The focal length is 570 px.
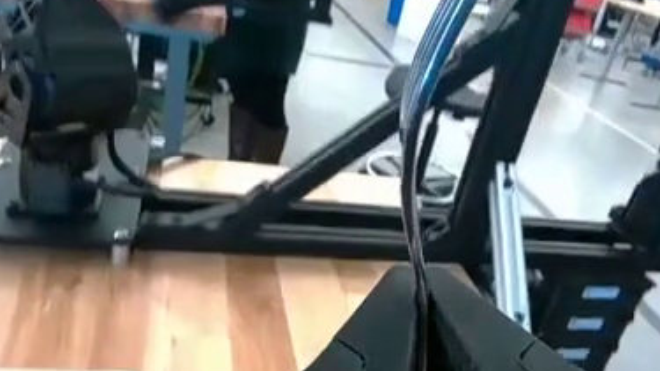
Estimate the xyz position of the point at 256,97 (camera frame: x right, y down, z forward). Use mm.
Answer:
(-239, -288, 1899)

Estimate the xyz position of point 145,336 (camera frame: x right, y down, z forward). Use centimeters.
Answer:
(-12.5, 10.3, 39.5)

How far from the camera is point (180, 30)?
4.508 ft

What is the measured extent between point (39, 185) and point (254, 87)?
1473 mm

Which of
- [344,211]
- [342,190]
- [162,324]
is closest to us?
[162,324]

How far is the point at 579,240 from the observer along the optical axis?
2.041ft

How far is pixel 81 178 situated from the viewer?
1.515 feet

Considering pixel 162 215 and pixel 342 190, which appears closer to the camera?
pixel 162 215

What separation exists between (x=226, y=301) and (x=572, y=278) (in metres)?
0.363

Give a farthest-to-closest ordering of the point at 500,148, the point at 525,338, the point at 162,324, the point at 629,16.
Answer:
the point at 629,16, the point at 500,148, the point at 162,324, the point at 525,338

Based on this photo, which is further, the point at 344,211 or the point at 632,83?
the point at 632,83

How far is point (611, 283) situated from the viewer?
1.939 ft

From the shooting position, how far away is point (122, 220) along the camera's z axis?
1.548 feet

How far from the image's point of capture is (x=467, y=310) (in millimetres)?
83

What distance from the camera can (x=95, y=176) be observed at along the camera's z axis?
482 mm

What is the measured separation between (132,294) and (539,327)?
0.417 metres

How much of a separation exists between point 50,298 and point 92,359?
70mm

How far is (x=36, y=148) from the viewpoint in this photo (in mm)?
427

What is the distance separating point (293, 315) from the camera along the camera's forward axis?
0.442 metres

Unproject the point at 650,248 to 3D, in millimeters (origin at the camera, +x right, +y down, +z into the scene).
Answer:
(354, 70, 603)

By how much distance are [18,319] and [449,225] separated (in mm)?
357

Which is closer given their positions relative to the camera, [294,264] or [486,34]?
[486,34]

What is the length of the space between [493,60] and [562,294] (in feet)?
0.906
